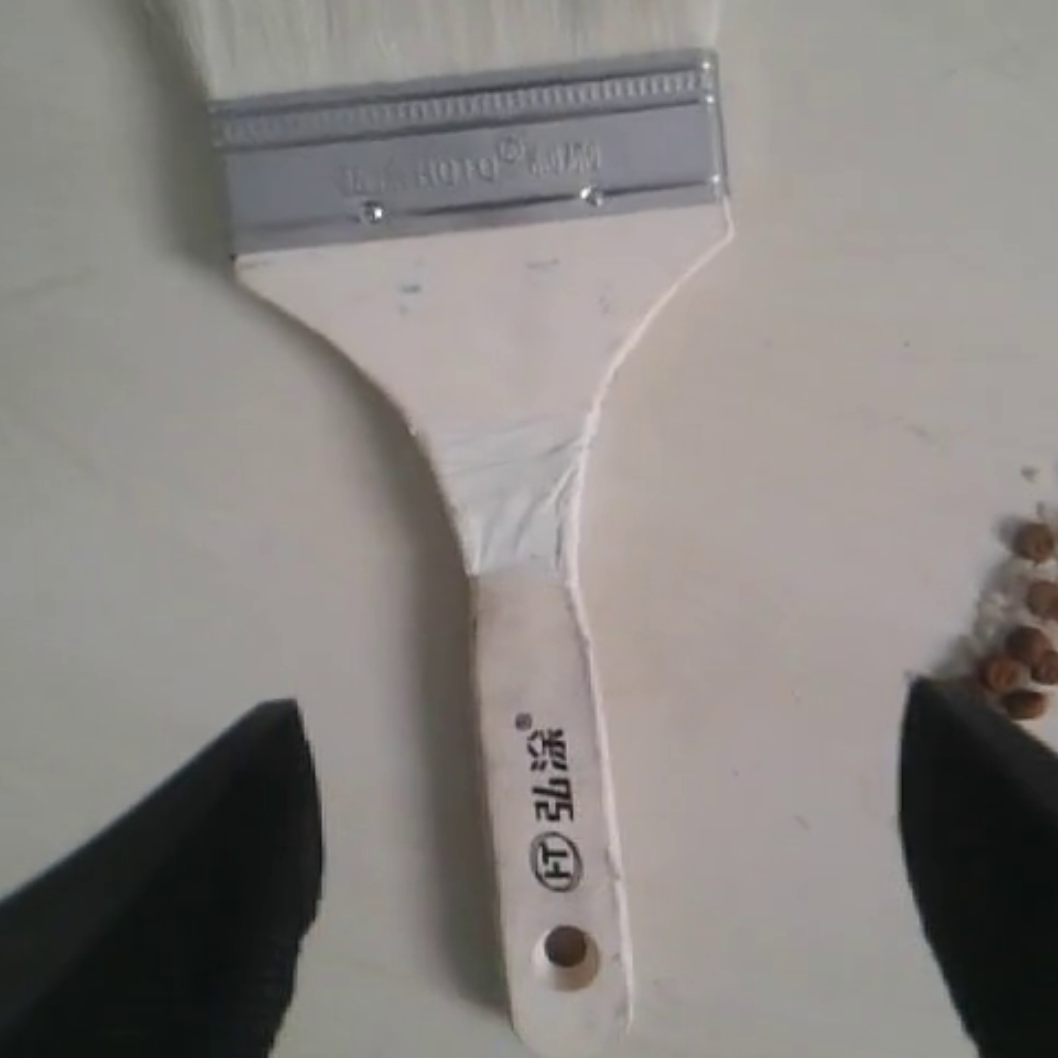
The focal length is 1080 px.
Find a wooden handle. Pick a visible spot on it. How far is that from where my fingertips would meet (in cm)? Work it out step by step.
Where the fingertips would meet: pixel (608, 769), depth: about 12.0 cm
Wooden handle: pixel (565, 937), depth: about 21.8 cm
Forward = object depth - fingertip depth = 21.8 - 12.0 = 9.8 cm
Right of the fingertips: about -0.7 cm
Down from the fingertips: about 6.0 cm
Total distance = sqrt(forward^2 + right^2 + down^2) = sqrt(9.8^2 + (-0.7)^2 + 6.0^2) = 11.5 cm
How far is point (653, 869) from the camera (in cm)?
22.7
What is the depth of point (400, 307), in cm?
21.5
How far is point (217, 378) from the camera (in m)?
0.216
